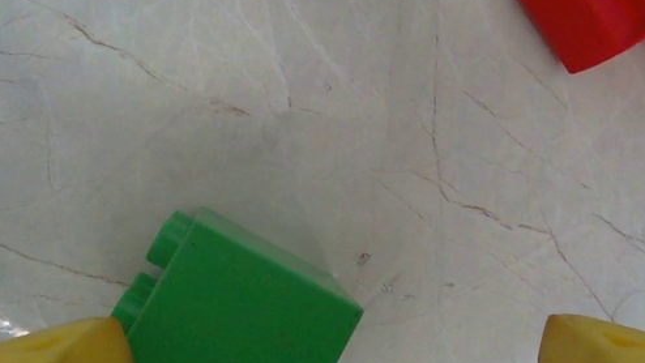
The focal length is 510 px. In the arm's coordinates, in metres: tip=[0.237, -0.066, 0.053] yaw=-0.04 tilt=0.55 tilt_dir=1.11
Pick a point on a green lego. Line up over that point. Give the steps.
Green lego: at (238, 334)
Where the gripper would land: (318, 329)
Gap right in the picture ~ -0.016 m
Gap up in the picture ~ -0.001 m
Picture right, in the arm's axes = (cos(yaw), sin(yaw)) = (cos(-0.04), sin(-0.04)) = (0.999, -0.040)
Picture up, in the arm's axes = (-sin(yaw), cos(yaw)) = (0.040, 0.999)
Move = gap right * picture right + gap up * picture up = -0.016 * (0.999, -0.040) + (-0.001) * (0.040, 0.999) = (-0.016, 0.000) m
Target = tip + move = (0.237, -0.066) + (-0.016, 0.000) = (0.221, -0.066) m
Length of the move = sqrt((-0.016)**2 + 0.000**2) = 0.016 m
Lined up already (within 0.02 m)? 0.016 < 0.02, so yes
